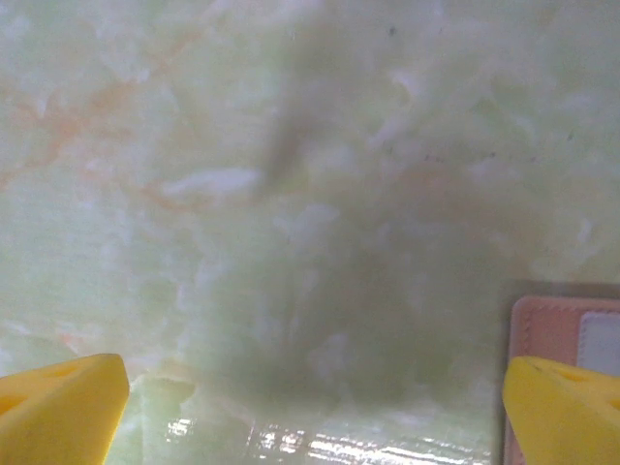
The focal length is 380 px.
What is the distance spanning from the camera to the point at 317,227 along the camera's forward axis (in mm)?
113

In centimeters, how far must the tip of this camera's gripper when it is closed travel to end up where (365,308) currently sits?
2.5

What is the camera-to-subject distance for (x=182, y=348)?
114 mm

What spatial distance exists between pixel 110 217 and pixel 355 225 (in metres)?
0.073

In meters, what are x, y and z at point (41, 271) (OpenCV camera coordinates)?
(-0.082, 0.012, 0.114)

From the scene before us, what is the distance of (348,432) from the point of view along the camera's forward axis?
0.113 meters

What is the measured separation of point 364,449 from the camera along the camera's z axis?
0.371 ft

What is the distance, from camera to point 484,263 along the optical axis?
4.44 inches

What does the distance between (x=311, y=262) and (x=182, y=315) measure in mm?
42

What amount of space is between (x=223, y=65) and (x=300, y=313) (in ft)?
0.255

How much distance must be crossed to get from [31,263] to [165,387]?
5.6cm

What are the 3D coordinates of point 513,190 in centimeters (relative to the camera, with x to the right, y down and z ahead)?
(6.1, -1.2, 11.3)

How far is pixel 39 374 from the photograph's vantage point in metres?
0.078

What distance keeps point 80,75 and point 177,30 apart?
0.032 meters

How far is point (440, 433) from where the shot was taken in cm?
11.3

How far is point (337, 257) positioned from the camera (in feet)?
0.372

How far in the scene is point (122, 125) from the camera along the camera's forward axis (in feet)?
0.374

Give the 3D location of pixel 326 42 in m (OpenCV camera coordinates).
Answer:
(0.005, -0.057, 0.113)

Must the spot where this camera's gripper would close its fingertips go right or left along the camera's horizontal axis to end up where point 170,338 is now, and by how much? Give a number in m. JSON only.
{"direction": "left", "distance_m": 0.043}

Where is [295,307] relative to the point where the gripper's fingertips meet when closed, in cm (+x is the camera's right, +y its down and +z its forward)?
(-0.5, -0.7, 1.8)

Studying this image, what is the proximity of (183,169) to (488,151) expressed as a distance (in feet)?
0.299

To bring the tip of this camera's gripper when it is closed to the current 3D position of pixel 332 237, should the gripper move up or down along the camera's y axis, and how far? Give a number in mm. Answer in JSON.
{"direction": "up", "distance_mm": 28}
